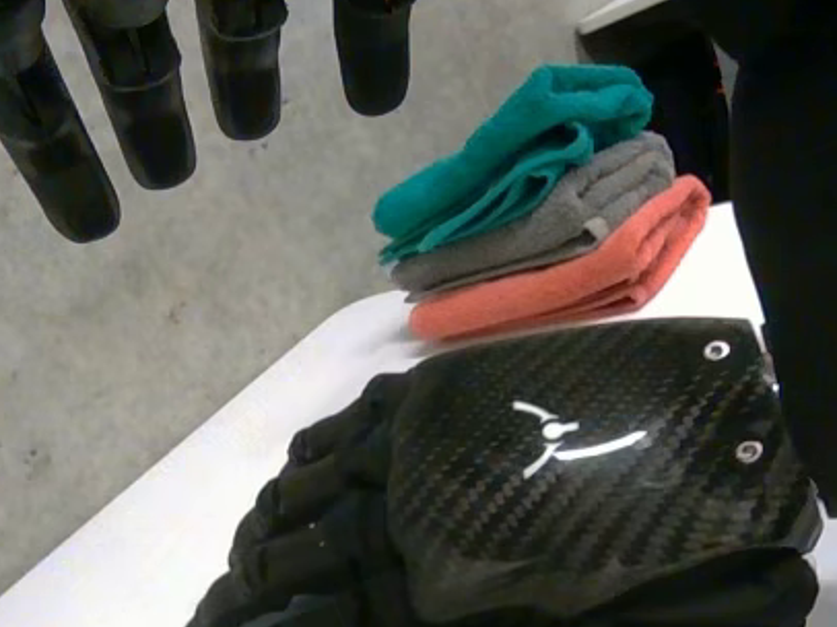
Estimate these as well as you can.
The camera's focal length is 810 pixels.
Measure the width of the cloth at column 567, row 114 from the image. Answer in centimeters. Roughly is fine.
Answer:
Something like 7 cm.
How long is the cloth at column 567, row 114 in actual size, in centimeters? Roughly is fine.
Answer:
That's around 24 cm.
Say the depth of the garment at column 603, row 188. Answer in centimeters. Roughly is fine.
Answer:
Maybe 58 cm.
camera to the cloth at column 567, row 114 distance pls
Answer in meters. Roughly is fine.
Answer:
About 0.54 m.
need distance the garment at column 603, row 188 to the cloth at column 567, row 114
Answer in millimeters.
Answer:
Best guess: 62 mm.
